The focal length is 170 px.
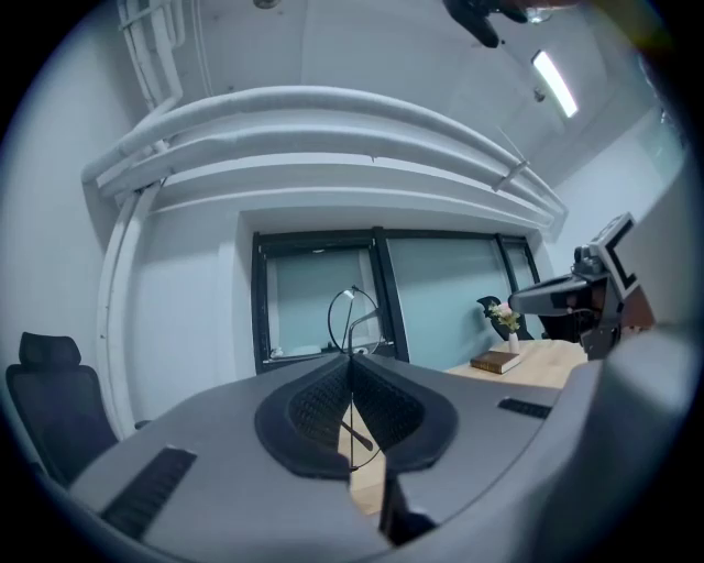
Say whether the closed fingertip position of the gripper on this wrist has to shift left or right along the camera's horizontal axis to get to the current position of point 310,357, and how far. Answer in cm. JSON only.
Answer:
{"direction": "left", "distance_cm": 25.4}

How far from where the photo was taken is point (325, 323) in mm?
1064

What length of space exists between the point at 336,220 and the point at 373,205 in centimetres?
26.9

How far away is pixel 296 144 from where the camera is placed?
66.3 cm

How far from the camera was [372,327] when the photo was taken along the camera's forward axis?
112.2 cm

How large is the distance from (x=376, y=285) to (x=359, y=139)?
92.1 centimetres

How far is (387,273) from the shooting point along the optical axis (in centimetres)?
115.1

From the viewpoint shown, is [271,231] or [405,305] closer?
[271,231]

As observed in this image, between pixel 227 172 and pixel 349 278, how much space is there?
1.049 m

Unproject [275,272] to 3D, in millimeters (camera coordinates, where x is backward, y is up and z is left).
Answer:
(-1086, 40, 528)

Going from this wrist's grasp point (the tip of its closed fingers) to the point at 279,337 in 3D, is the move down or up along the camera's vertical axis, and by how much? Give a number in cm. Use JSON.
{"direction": "down", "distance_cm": 32.7}

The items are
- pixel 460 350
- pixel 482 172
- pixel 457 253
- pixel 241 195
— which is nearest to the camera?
pixel 241 195

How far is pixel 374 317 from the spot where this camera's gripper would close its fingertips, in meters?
1.070

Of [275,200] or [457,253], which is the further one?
[457,253]

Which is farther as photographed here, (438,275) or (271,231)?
(438,275)

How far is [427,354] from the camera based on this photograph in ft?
3.735

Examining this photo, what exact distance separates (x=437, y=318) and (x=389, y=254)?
651 mm

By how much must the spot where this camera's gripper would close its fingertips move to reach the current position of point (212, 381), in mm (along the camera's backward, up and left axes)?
(-438, -418, 640)

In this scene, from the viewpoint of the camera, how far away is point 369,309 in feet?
3.785

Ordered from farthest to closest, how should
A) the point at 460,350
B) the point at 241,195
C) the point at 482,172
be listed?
the point at 460,350, the point at 482,172, the point at 241,195

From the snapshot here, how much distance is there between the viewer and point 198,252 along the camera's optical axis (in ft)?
2.288

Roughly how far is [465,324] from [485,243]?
1085 mm

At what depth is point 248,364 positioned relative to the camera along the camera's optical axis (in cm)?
72.5

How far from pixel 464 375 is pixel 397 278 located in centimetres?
79.7

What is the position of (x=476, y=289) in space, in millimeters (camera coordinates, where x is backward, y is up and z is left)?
(-1420, -118, -1246)

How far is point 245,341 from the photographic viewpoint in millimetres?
759

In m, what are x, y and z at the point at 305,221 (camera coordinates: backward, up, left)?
(-1.029, 0.369, 0.304)
